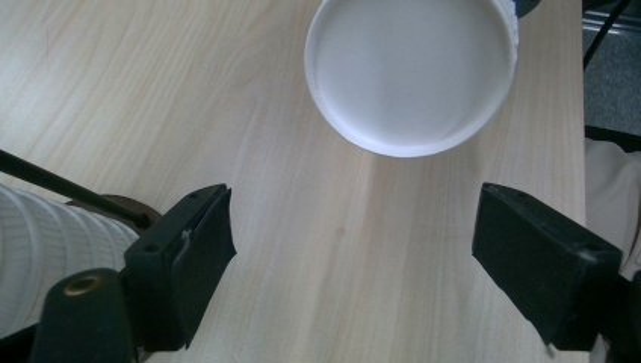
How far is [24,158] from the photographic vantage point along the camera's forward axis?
0.735ft

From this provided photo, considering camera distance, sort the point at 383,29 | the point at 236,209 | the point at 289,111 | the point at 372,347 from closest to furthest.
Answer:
1. the point at 383,29
2. the point at 372,347
3. the point at 236,209
4. the point at 289,111

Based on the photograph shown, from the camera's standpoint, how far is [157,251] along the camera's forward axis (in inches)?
2.53

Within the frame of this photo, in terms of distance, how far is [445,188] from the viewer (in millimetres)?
215

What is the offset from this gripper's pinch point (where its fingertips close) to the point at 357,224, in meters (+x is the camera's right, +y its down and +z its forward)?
(0.013, 0.020, 0.094)

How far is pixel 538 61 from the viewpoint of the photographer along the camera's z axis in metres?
0.250

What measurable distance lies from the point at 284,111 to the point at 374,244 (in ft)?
0.367

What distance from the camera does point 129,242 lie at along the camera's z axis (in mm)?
175

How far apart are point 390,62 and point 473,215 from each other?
0.481 ft

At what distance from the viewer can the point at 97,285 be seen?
6.2 centimetres

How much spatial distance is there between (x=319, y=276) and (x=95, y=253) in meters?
0.115

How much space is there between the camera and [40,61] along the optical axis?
0.825ft

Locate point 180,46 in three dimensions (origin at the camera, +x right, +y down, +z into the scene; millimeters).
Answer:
(-110, -107, 256)

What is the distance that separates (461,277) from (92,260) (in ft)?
0.631

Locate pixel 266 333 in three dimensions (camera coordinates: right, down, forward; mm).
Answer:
(-31, 87, 187)

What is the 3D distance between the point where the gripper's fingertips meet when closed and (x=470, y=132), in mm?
44

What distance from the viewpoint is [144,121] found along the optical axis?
0.766 feet

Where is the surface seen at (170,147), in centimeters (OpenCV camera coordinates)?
(-10.4, -2.4, 22.6)

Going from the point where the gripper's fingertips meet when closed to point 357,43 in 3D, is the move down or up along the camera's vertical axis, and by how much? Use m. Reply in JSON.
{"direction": "up", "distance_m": 0.048}

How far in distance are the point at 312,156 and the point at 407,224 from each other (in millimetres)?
77

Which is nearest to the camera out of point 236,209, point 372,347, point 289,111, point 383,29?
point 383,29

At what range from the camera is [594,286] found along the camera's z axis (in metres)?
0.060

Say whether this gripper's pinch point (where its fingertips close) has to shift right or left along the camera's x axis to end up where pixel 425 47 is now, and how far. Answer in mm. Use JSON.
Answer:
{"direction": "right", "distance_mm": 20}

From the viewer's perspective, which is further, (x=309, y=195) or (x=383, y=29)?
(x=309, y=195)

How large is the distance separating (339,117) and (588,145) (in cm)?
32.4

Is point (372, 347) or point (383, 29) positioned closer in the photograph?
point (383, 29)
